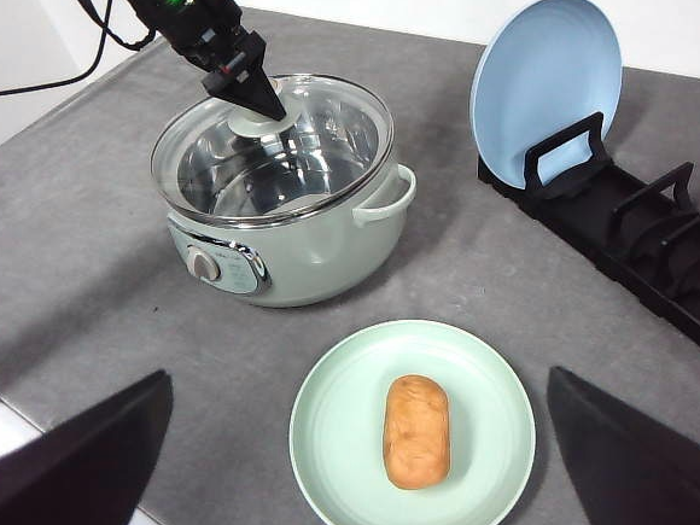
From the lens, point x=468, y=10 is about 84 cm away.
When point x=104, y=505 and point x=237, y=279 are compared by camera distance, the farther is point x=237, y=279.
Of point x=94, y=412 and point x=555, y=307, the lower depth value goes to point x=94, y=412.
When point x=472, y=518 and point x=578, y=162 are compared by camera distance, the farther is point x=578, y=162.
